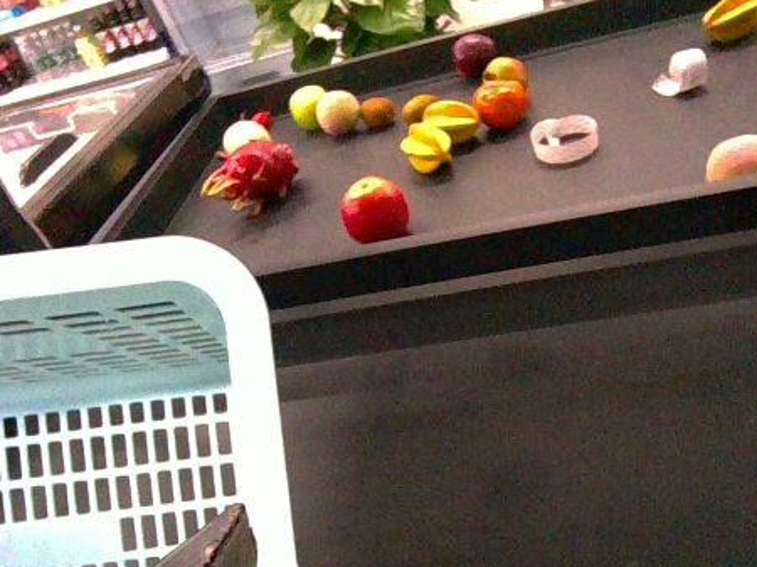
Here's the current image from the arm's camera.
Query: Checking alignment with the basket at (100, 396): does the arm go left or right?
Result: left
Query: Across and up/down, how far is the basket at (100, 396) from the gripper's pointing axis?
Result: 242 millimetres to the left; 162 millimetres down
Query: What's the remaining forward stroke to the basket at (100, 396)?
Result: 289 millimetres
